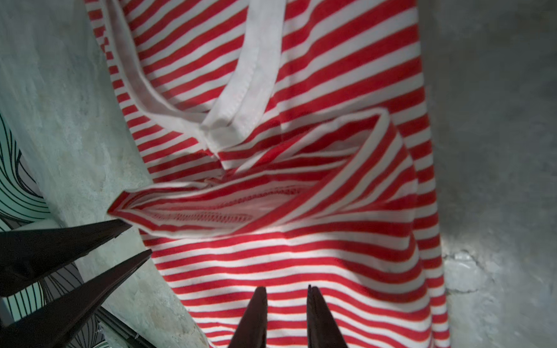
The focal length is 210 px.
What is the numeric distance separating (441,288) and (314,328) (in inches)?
2.55

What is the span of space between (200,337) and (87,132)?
0.259 meters

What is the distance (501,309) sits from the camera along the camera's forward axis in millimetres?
86

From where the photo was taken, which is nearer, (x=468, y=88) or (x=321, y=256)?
(x=468, y=88)

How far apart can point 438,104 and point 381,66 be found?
0.081ft

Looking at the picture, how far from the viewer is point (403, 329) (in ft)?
0.310

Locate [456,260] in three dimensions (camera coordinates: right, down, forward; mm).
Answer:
(77, 35, 90)

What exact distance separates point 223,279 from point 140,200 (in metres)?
0.082

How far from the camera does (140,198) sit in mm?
161

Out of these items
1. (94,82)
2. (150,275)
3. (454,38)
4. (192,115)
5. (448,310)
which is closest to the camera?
(454,38)

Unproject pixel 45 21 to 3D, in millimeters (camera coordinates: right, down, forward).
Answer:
(-224, -137, 214)

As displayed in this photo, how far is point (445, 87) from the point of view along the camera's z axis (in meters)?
0.075

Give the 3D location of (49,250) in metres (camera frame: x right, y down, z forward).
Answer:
(-0.134, 0.042, 0.128)

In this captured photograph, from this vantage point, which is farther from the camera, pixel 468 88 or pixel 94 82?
pixel 94 82

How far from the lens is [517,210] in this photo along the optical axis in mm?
75

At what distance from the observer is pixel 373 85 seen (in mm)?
81

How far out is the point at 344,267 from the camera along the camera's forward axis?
4.00 inches

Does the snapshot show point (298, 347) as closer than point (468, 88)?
No

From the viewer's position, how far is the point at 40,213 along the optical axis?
0.485 metres

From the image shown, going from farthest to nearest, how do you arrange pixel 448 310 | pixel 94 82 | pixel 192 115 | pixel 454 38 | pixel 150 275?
pixel 150 275 > pixel 94 82 > pixel 192 115 > pixel 448 310 > pixel 454 38

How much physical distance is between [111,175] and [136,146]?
10.2 cm

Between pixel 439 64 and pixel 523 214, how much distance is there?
2.33 inches

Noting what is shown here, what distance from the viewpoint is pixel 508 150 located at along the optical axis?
0.234 feet
